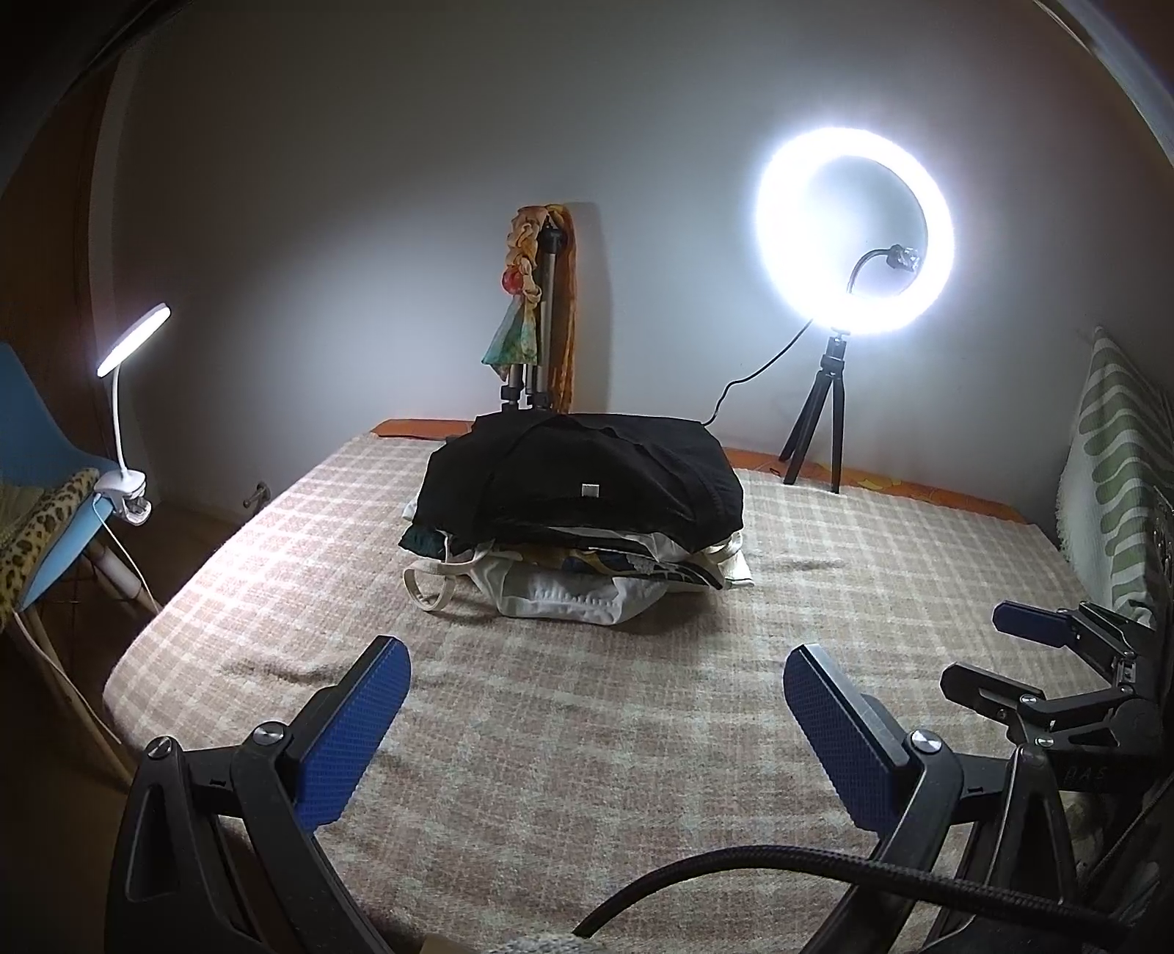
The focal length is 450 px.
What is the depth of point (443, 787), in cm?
23.2
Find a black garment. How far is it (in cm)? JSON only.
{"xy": [527, 472], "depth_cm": 35.9}
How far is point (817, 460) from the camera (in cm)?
62.8
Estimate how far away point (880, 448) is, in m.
0.602
